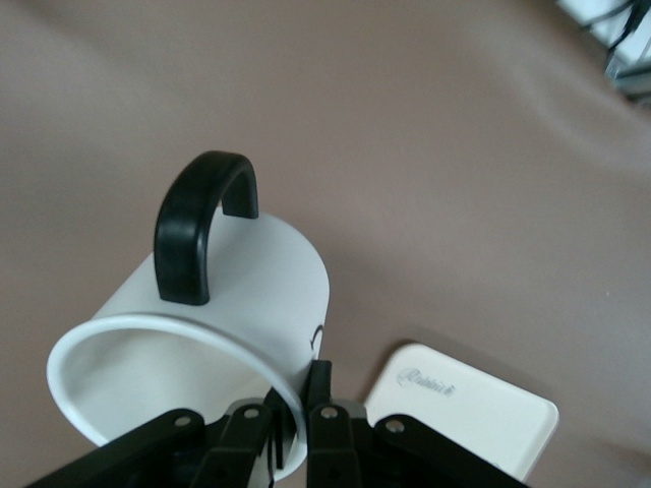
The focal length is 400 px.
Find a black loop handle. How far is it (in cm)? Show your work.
Location: (218, 177)
Edge pixels: (159, 294), (241, 155)
Size in pixels = sqrt((241 - 159)**2 + (294 - 155)**2) = 161 px
Real size ~ 5.3 cm
Depth = focal length * real size / size in pixels = 400 * 5.3 / 161 = 13.2 cm
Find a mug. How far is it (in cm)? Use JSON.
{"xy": [214, 324], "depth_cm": 12.5}
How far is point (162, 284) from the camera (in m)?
0.12
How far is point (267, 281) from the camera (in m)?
0.15
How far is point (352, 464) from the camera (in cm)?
8.9
